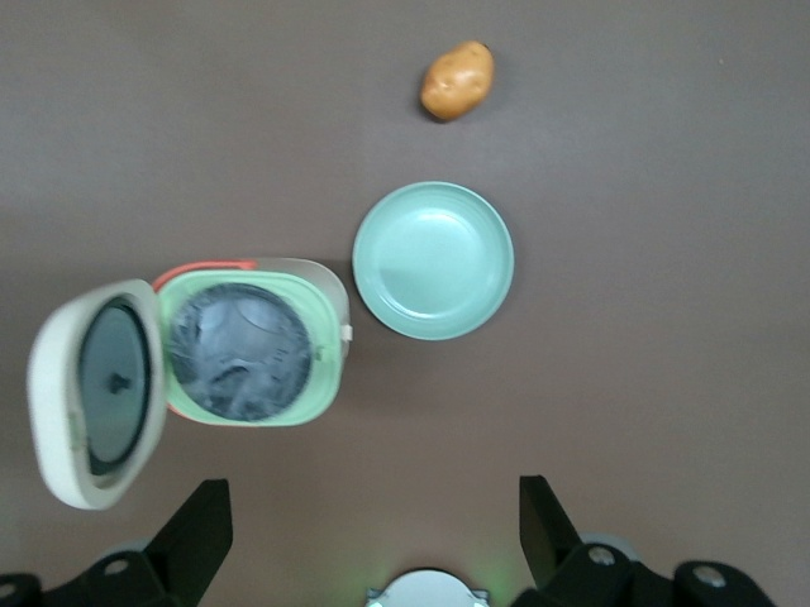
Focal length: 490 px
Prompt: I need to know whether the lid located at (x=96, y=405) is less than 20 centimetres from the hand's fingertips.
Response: no

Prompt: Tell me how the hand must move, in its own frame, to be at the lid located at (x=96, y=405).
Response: left: 23.6 centimetres, down: 5.4 centimetres, forward: 21.6 centimetres

